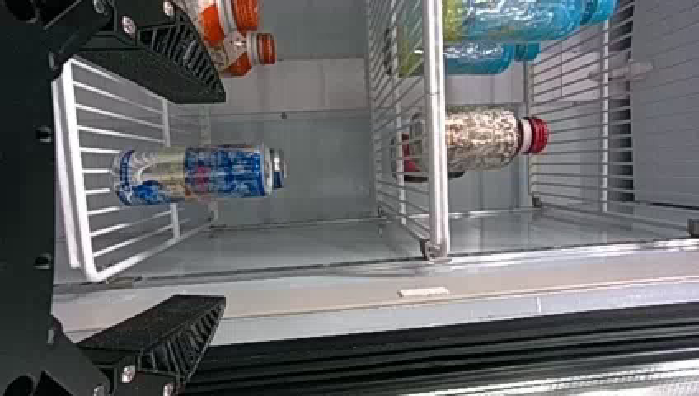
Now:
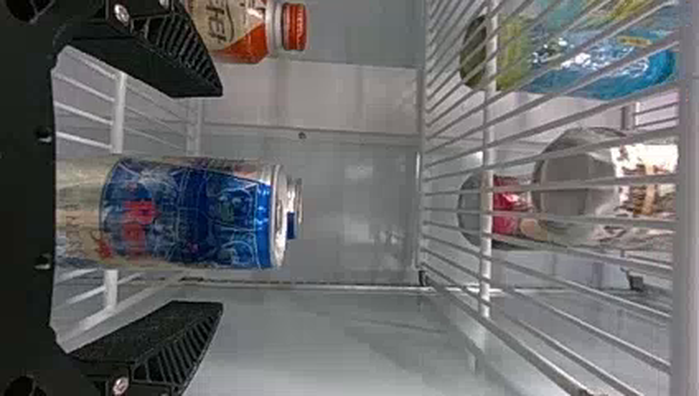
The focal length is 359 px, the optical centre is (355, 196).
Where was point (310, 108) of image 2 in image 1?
[288, 96]
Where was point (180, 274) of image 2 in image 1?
[210, 222]
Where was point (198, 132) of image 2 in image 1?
[208, 122]
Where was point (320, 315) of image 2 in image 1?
[305, 235]
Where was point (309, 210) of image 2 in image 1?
[295, 171]
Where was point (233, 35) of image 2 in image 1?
[227, 61]
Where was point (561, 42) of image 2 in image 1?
hidden
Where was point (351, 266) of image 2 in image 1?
[330, 208]
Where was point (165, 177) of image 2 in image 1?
[210, 154]
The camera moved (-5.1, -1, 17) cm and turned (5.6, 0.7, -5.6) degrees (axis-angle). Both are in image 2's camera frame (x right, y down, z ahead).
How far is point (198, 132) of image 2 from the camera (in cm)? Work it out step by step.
In image 1: (208, 122)
Lens distortion: small
Without the rotation = (208, 122) rotated by (-5.6, -0.7, 5.6) degrees = (212, 144)
Shift in x = 212 - 198 = 14 px
Pixels from centre = 212 - 355 = -143 px
Depth = (focal length · move right - pixels from centre · move ahead) / shift = (359 · (-5.1) - (-143) · 17) / 14 = (-1830.9 - (-2431)) / 14 = 600.1 / 14 = 42.9 cm
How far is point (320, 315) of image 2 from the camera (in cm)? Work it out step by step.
In image 1: (305, 235)
Lens distortion: small
Without the rotation = (305, 235) rotated by (-5.6, -0.7, 5.6) degrees = (294, 266)
Shift in y = 266 - 315 = -49 px
Pixels from centre = 266 - 196 = 70 px
Depth = (focal length · move down - pixels from centre · move ahead) / shift = (359 · (-1) - 70 · 17) / (-49) = (-359 - 1190) / (-49) = -1549 / (-49) = 31.6 cm
